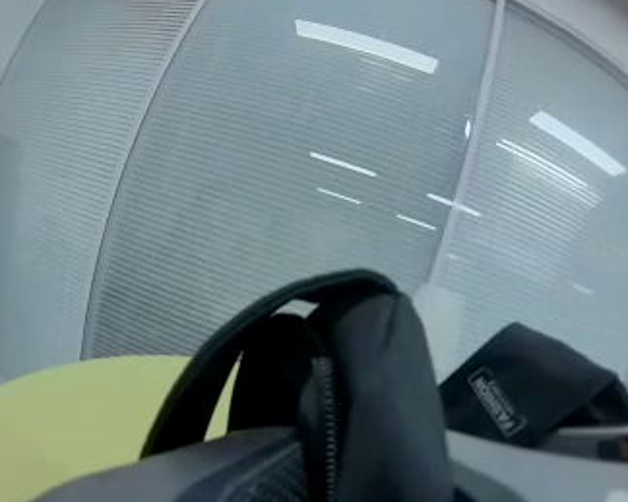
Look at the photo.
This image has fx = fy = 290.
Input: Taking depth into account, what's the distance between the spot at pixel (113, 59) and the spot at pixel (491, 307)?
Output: 172.0 centimeters
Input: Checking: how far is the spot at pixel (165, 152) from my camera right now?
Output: 92.6 centimeters
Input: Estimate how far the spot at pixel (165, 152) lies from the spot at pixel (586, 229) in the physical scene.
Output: 157.2 centimeters
